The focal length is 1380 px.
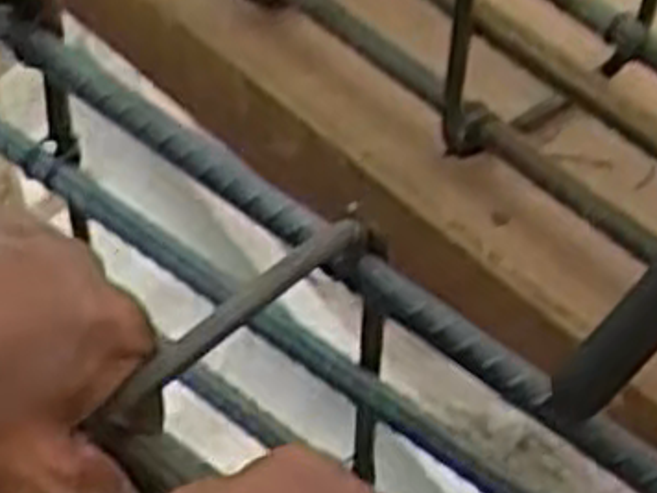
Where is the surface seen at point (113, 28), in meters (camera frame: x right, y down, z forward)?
(-0.106, -0.107, 0.690)

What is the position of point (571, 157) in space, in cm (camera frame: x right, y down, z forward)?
(10.1, -3.7, 58.9)

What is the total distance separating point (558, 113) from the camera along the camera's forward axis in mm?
591

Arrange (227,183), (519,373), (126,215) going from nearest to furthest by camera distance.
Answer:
(519,373) → (227,183) → (126,215)

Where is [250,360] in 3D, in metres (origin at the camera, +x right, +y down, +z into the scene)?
(-0.034, 0.049, 0.590)

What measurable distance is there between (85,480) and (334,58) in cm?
30.4

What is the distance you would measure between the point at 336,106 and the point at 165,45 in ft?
0.353

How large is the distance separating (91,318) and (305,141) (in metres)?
0.284

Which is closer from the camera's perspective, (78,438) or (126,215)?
(78,438)

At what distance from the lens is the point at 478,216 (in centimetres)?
55.5

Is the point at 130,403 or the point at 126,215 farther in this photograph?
the point at 126,215

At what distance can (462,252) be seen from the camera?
1.818 feet

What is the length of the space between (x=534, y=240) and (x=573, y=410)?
0.628 feet

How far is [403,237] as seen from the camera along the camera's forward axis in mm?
556

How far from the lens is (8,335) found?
0.328 meters

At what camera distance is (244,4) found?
633mm

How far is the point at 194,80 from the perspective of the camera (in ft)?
2.255

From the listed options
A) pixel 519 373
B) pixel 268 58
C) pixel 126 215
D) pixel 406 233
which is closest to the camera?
pixel 519 373

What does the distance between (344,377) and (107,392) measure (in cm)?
11.5

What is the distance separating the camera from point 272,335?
1.475 ft

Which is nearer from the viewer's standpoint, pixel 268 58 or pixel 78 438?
pixel 78 438

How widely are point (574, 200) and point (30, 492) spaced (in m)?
0.281

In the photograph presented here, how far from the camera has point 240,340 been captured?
23.00 inches
